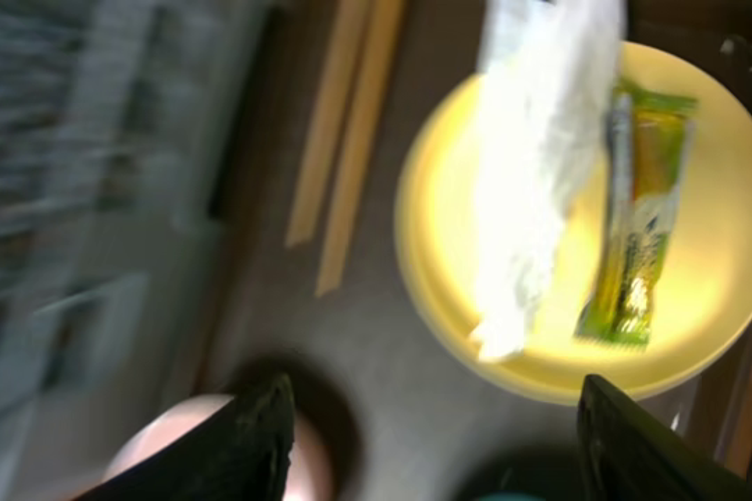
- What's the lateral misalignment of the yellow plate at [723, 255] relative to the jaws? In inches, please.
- Right: 5.6 in
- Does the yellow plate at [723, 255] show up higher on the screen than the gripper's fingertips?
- Yes
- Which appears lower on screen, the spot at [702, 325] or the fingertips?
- The fingertips
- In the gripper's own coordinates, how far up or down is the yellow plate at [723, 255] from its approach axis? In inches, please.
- Down: 0.9 in
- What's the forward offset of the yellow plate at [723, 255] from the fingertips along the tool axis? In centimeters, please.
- 12.8 cm
